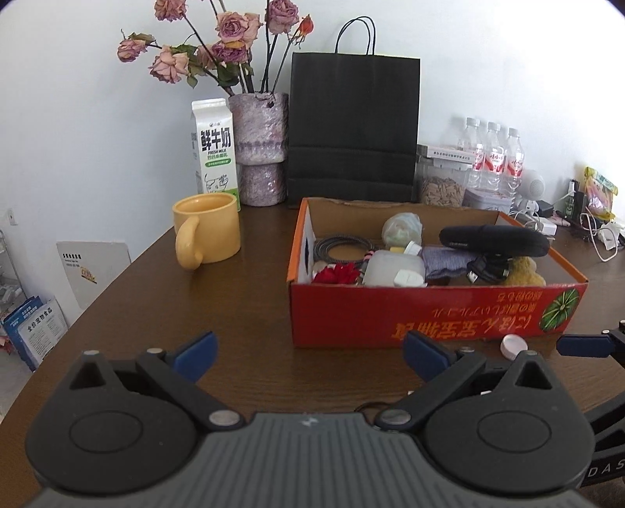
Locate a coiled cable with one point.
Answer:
(344, 248)

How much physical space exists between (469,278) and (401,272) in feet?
0.306

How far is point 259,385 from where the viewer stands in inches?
8.39

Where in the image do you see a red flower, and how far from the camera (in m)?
(336, 274), 0.271 m

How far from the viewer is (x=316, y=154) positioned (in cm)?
54.4

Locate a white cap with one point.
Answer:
(513, 347)

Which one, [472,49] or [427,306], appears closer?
[427,306]

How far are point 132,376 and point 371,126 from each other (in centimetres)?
54.9

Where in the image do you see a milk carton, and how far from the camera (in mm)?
[213,151], 494 mm

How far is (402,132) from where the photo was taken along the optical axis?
0.500 metres

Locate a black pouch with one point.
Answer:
(495, 240)

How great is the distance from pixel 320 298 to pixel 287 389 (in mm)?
76

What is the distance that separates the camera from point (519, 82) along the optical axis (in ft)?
1.611

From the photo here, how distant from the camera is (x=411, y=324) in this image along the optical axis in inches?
9.00

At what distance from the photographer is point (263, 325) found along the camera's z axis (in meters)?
0.278

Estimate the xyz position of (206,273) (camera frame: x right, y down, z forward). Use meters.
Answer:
(-0.135, 0.016, 0.363)

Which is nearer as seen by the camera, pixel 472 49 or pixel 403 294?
pixel 403 294

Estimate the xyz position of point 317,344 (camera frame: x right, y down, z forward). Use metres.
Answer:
(0.006, 0.072, 0.245)

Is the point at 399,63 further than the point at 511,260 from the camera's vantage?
Yes

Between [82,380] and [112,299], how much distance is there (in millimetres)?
298

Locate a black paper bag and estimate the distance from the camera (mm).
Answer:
(353,129), 515 mm

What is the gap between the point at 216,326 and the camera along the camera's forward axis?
0.274m

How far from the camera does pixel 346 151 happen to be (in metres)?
0.535
